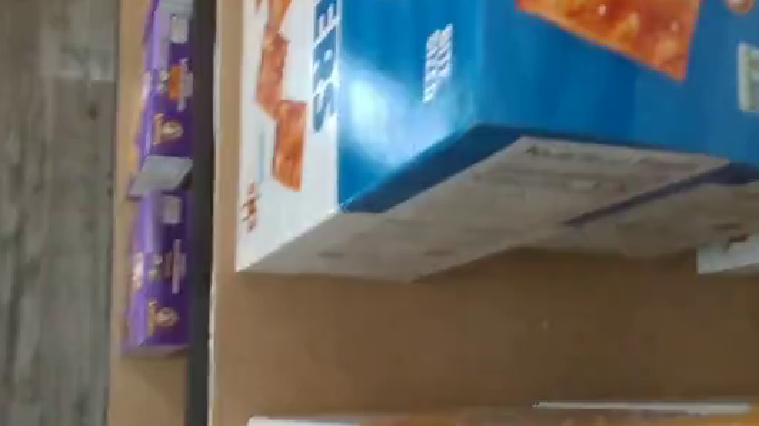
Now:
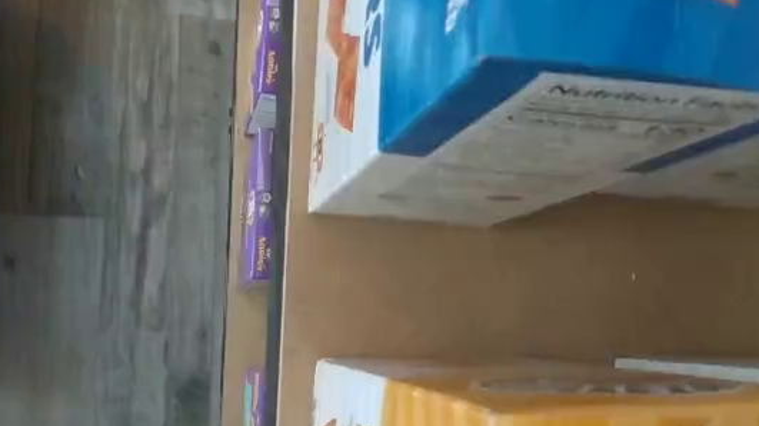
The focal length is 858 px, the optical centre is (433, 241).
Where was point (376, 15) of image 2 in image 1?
[328, 83]
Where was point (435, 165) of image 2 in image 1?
[387, 221]
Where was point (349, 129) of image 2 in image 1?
[295, 189]
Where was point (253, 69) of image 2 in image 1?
[137, 130]
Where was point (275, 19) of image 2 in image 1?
[162, 81]
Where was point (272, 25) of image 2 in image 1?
[160, 87]
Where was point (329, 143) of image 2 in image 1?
[265, 203]
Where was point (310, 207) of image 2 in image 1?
[239, 266]
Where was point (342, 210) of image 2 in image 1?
[273, 269]
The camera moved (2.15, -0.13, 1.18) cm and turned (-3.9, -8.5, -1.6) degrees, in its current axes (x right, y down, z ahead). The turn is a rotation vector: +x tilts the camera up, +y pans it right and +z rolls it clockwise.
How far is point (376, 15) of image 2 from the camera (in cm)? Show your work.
Same point in image 1: (328, 83)
Lens distortion: small
With the camera's turn undone = (328, 83) rotated by (3.9, 8.5, 1.6) degrees = (461, 22)
Disparity in x = 461 - 376 = 85 px
Pixels from centre = 461 - 433 = 28 px
Depth = (focal length * move right - pixels from centre * move ahead) / disparity = (858 * 2.15 - 28 * 1.18) / 85 = (1844.7 - 33.04) / 85 = 1811.66 / 85 = 21.3 cm
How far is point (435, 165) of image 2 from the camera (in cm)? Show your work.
Same point in image 1: (387, 221)
Lens distortion: small
With the camera's turn undone = (387, 221) rotated by (3.9, 8.5, 1.6) degrees = (516, 163)
Disparity in x = 516 - 435 = 81 px
Pixels from centre = 516 - 433 = 83 px
Depth = (focal length * move right - pixels from centre * move ahead) / disparity = (858 * 2.15 - 83 * 1.18) / 81 = (1844.7 - 97.94) / 81 = 1746.76 / 81 = 21.6 cm
